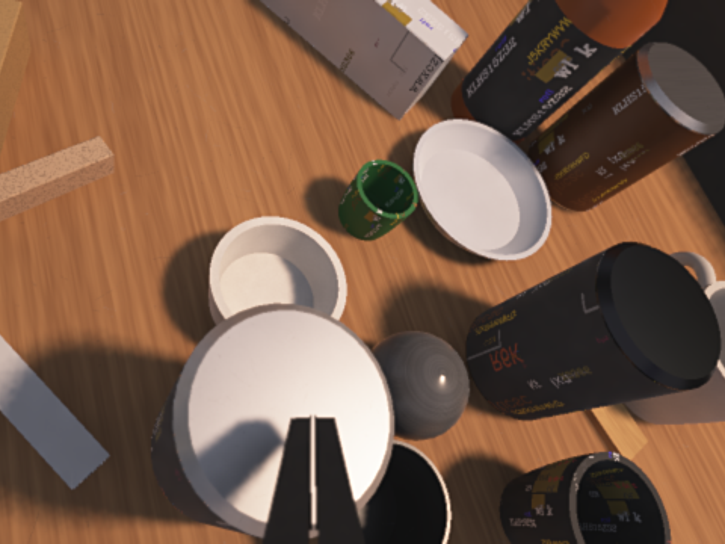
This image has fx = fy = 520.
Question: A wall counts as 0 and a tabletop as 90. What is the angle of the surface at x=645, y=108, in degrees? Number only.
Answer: 0

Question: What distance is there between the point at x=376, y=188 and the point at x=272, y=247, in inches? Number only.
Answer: 3

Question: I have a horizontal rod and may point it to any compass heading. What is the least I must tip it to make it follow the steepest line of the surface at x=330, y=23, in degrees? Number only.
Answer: 90

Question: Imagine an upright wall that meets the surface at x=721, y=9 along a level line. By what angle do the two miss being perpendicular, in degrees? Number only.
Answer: 90

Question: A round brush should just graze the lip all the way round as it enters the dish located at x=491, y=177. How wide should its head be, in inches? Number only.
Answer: 4

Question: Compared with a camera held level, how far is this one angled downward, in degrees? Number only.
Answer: 56

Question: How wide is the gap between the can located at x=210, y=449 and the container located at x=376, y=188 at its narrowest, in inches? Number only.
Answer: 4

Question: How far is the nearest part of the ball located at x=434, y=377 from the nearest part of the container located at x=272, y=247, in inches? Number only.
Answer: 1

